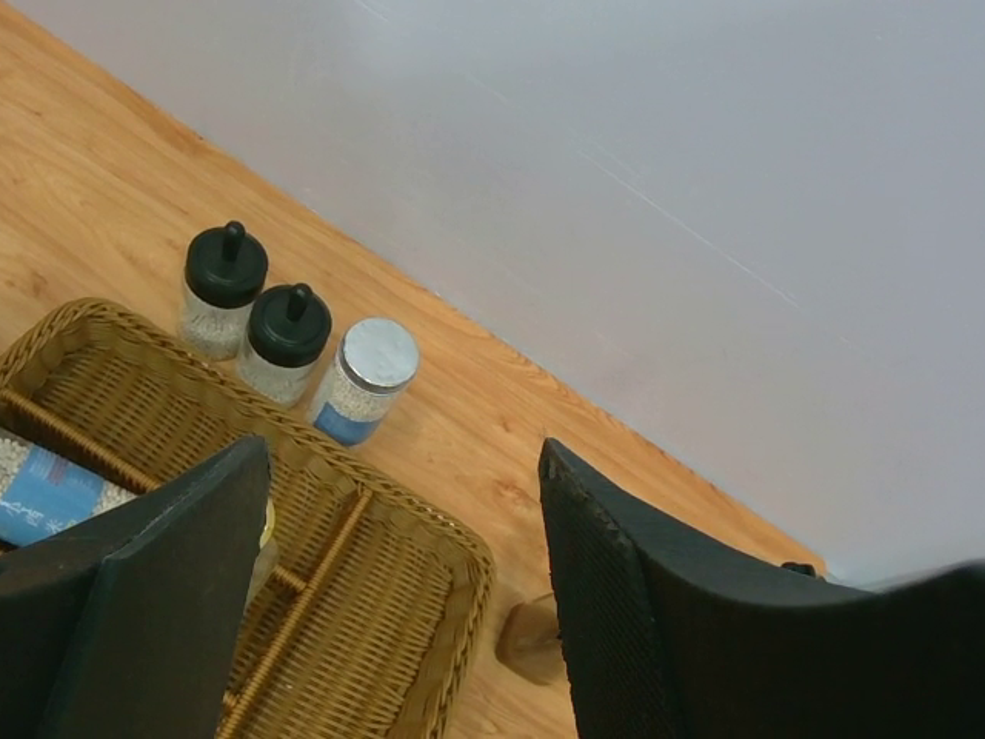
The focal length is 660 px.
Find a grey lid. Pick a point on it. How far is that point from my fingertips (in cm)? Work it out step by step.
Where the fingertips would meet: pixel (396, 452), depth ≈ 14.9 cm
Grey lid: pixel (382, 354), depth ≈ 46.9 cm
Ahead = object depth - fingertip depth = 46.9 - 14.9 = 32.0 cm
Right of the fingertips ≈ -2.3 cm
Down from the fingertips ≈ -2.7 cm
Distance = √(ahead² + right² + down²) = √(32.0² + (-2.3)² + (-2.7)²) = 32.2 cm
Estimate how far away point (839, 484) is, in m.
0.643
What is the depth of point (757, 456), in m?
0.665
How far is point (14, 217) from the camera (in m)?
0.579
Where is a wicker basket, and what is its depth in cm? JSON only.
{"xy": [359, 631], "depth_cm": 51.2}
